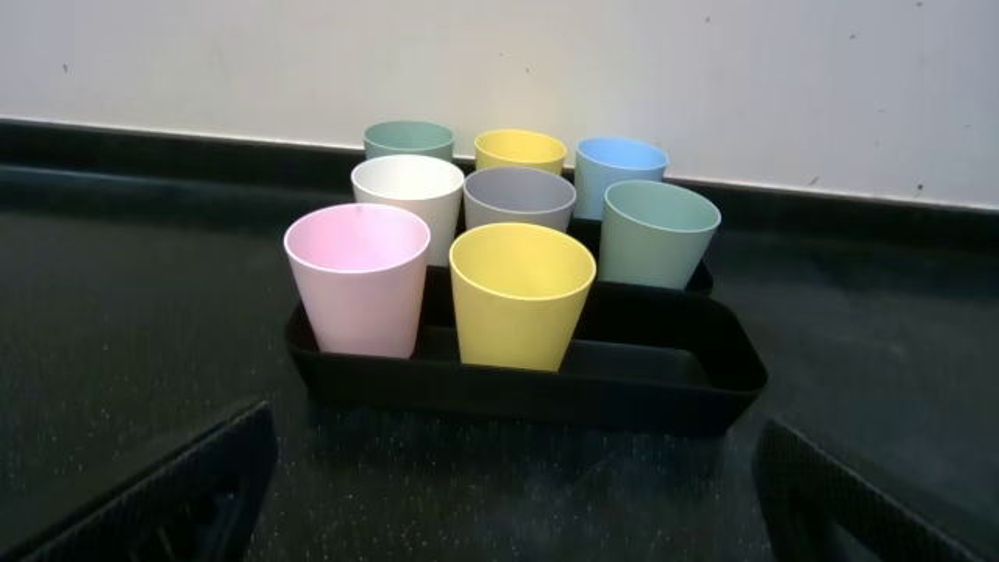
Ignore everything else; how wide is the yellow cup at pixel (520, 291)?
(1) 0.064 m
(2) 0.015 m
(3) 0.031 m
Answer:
1
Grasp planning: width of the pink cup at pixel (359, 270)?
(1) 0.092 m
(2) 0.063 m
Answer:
2
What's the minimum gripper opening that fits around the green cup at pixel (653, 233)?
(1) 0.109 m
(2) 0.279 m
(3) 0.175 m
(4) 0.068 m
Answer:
4
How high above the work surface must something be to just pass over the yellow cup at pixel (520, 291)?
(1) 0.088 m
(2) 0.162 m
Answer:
1
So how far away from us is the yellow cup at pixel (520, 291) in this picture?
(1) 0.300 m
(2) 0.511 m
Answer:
1
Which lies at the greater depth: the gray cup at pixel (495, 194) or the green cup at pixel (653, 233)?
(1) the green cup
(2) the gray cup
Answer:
2
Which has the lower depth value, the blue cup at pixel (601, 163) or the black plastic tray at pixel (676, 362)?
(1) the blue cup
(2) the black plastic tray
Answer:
2
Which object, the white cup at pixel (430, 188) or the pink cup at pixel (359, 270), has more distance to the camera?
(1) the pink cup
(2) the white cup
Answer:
2
